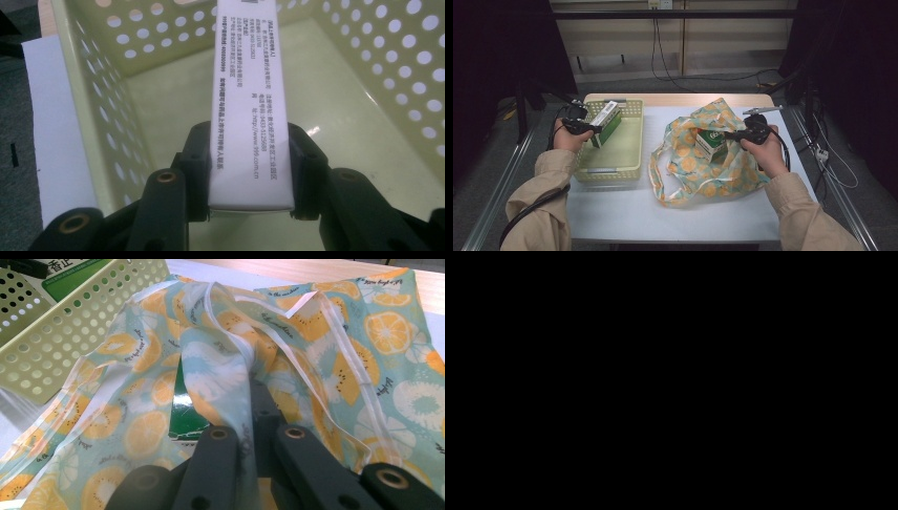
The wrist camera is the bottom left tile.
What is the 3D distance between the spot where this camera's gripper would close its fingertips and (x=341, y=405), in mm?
121

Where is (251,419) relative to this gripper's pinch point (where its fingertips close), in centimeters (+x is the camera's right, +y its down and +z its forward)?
(0.2, 0.6, -3.0)

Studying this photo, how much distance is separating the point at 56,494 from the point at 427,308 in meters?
0.443

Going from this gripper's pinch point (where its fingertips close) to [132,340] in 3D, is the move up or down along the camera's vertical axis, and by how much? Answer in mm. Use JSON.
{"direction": "up", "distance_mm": 59}

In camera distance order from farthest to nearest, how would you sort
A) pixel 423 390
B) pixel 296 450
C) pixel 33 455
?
1. pixel 33 455
2. pixel 423 390
3. pixel 296 450

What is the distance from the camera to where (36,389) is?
27.1 centimetres

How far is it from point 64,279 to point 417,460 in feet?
1.698

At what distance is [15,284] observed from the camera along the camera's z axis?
371mm

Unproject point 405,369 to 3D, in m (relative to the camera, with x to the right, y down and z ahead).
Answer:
(0.170, -0.014, 0.209)

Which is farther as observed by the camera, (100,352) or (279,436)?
(100,352)

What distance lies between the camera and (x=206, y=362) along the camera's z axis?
104 millimetres

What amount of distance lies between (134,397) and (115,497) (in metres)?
0.217

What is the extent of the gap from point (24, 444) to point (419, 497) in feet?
1.102

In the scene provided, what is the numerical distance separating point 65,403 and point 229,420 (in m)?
0.267

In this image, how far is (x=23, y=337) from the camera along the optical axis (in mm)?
240

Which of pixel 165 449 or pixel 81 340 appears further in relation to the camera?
pixel 81 340

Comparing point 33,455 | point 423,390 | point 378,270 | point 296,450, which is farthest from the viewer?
point 378,270

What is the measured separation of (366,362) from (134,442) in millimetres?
238

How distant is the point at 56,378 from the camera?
0.285 m

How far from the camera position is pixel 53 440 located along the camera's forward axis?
24.8 centimetres

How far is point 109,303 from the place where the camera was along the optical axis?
0.997 ft

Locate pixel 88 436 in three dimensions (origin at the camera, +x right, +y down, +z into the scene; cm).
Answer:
(-14.1, 5.5, 24.0)

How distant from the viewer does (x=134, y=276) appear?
32.0 centimetres

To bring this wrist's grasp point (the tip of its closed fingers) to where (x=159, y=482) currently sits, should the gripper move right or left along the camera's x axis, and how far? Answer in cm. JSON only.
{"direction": "left", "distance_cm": 2.4}

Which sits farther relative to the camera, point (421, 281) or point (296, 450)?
point (421, 281)

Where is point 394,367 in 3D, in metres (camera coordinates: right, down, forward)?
(0.161, -0.016, 0.212)

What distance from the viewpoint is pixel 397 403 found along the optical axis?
196 millimetres
